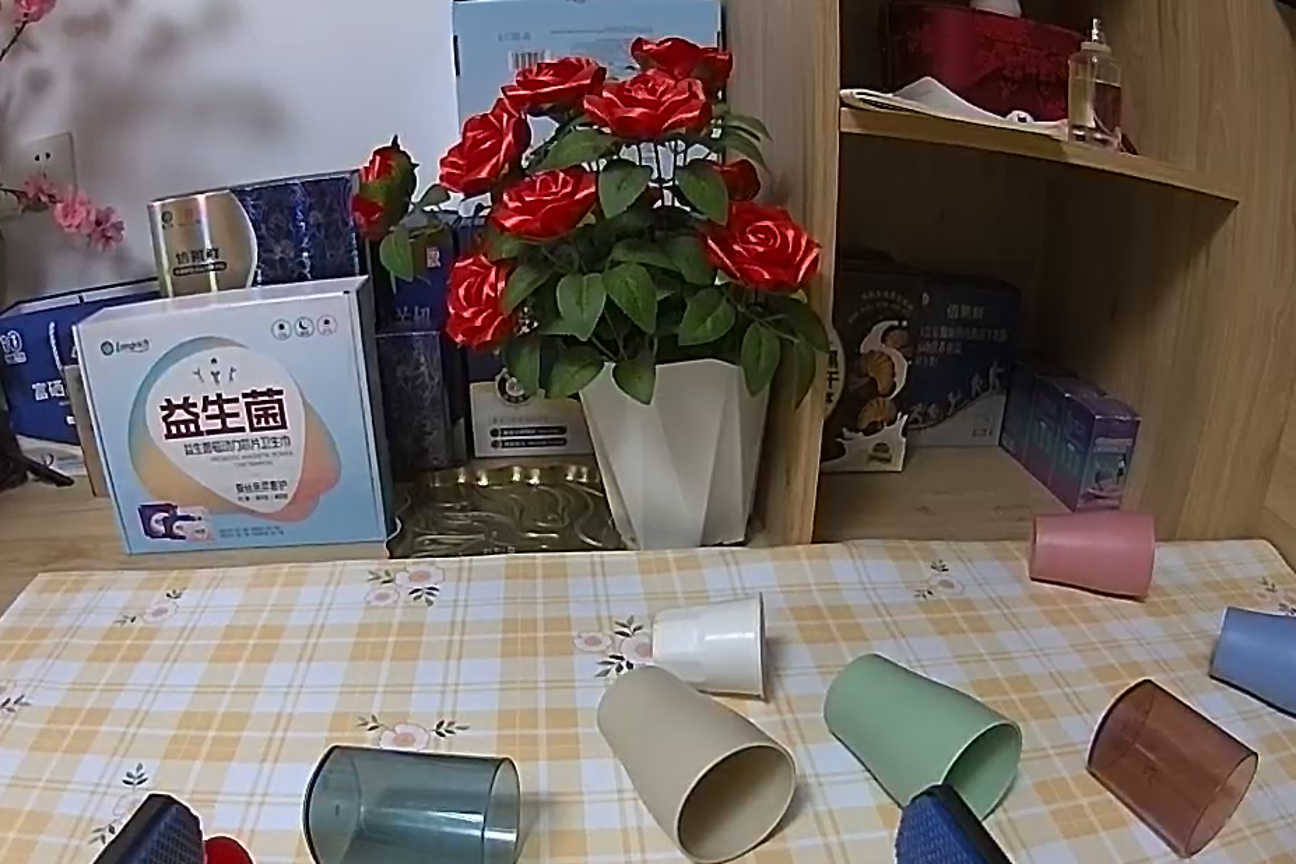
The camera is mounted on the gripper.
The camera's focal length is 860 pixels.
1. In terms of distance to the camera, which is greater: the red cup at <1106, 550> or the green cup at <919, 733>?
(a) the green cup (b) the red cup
b
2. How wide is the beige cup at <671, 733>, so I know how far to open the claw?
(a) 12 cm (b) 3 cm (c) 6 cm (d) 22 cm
c
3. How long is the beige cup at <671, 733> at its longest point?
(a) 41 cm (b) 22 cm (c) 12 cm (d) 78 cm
c
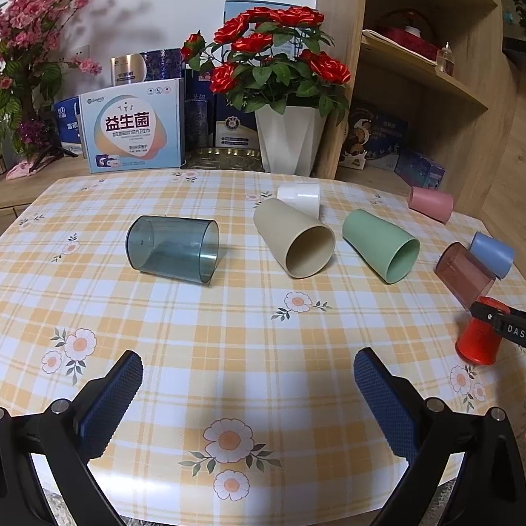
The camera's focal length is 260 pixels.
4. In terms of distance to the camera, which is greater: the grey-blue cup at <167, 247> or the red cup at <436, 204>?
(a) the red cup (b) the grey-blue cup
a
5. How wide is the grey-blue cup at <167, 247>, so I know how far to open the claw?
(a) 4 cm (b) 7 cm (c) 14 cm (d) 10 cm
b
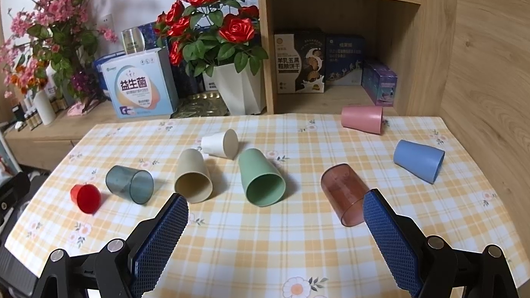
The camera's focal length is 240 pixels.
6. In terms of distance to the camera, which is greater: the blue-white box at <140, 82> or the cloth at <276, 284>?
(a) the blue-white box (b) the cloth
a
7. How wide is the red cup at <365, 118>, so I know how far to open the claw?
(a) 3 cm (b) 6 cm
b
